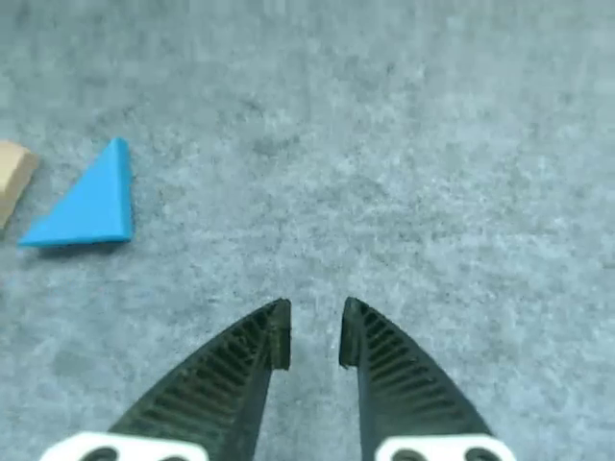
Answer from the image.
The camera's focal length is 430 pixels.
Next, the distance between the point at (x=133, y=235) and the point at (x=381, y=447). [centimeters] approximately 10.6 centimeters
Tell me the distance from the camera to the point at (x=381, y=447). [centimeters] approximately 7.6 centimeters
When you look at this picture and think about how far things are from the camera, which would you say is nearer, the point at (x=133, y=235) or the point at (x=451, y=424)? the point at (x=451, y=424)
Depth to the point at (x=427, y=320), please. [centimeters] approximately 14.3 centimeters
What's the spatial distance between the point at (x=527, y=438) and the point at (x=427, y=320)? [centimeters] approximately 4.9 centimeters
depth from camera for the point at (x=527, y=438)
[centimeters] approximately 13.9 centimeters
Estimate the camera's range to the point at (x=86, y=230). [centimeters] approximately 13.6 centimeters
